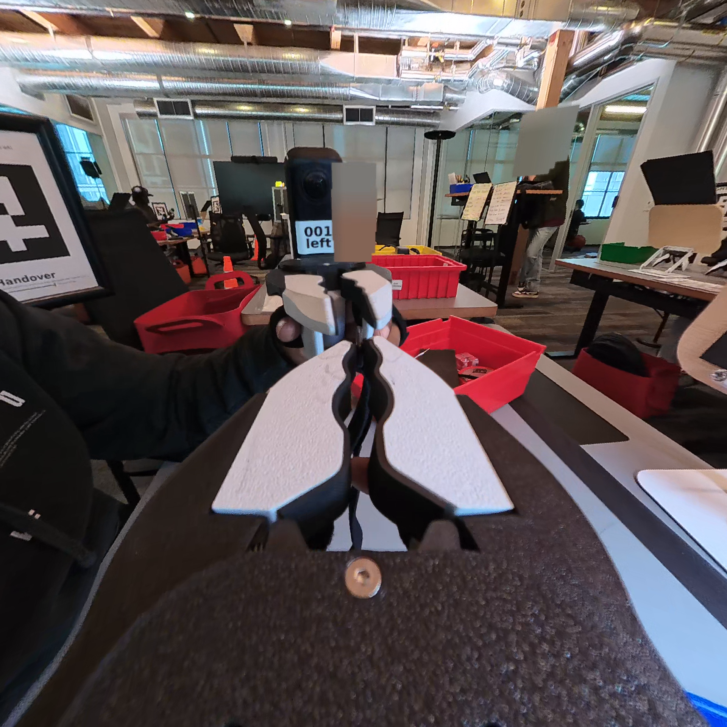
Give me the direct distance from the strap at (360, 417) to the red bin at (500, 389). (Unit: millimeters)
421
Give me the direct distance from the spot at pixel (377, 76) to the spot at pixel (491, 195). (Unit: millimeters)
3439
Give me the direct distance from the spot at pixel (695, 141) to the spot at pixel (93, 579). (Unit: millimeters)
6242
Give me the direct distance from the spot at pixel (718, 359) to the spot at pixel (444, 497). (Unit: millimeters)
464
